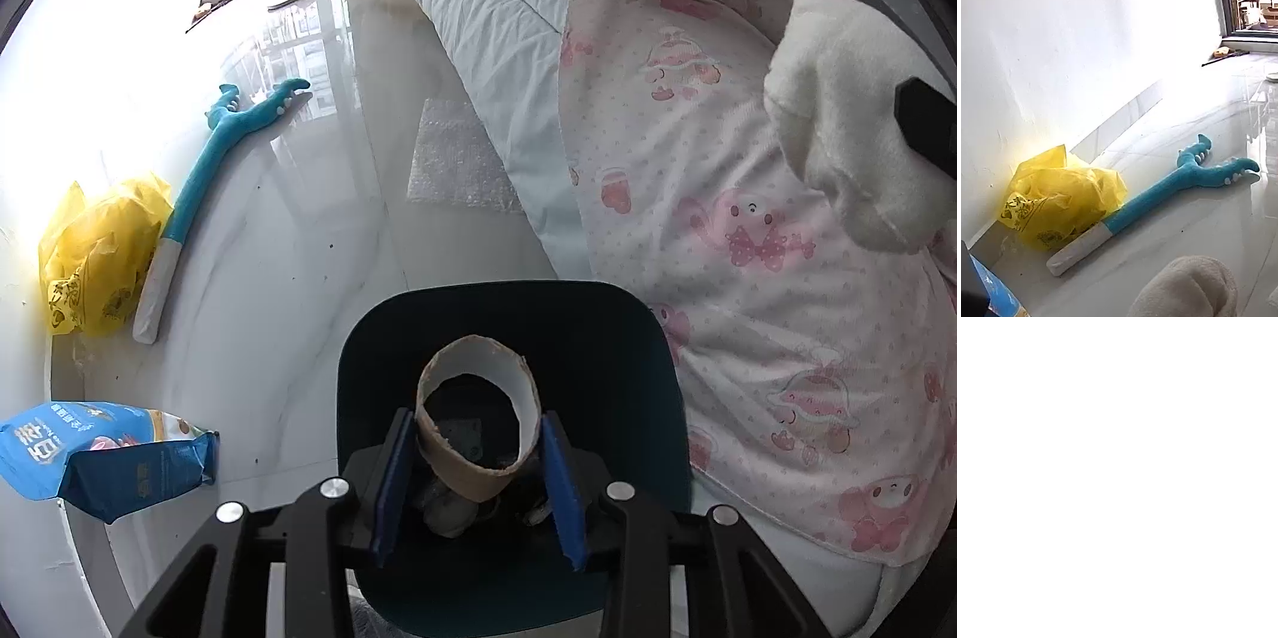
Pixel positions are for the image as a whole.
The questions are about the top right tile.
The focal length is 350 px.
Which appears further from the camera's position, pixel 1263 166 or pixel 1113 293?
pixel 1263 166

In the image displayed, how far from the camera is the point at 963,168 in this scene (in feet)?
2.867

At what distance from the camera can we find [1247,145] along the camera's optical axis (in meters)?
1.104

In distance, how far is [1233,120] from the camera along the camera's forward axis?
1.277 m

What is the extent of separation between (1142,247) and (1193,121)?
65.7 centimetres

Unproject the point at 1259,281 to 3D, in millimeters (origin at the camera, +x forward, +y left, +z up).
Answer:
(655, -294, -254)

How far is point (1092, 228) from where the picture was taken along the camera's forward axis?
888 mm

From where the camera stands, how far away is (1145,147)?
1.260 m

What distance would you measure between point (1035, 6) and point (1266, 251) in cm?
95.3

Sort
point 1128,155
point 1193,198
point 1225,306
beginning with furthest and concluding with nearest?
point 1128,155
point 1193,198
point 1225,306

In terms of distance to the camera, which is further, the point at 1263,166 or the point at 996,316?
the point at 1263,166

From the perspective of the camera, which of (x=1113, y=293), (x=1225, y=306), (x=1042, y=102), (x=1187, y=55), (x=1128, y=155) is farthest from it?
(x=1187, y=55)

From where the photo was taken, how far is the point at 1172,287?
106mm

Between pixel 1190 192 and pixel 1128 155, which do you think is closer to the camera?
pixel 1190 192

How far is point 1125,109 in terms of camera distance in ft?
4.599

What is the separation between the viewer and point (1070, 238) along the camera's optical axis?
0.893 m

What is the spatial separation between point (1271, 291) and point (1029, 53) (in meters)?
0.918

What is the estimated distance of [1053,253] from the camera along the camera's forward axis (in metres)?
0.915

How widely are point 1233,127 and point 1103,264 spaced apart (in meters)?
0.714

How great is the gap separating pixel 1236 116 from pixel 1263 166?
1.164 feet

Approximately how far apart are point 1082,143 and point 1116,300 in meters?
0.635

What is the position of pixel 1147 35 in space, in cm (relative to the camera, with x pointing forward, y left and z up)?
(147.8, -10.6, 54.8)

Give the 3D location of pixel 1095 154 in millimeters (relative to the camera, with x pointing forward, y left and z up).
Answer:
(1288, 89, 17)
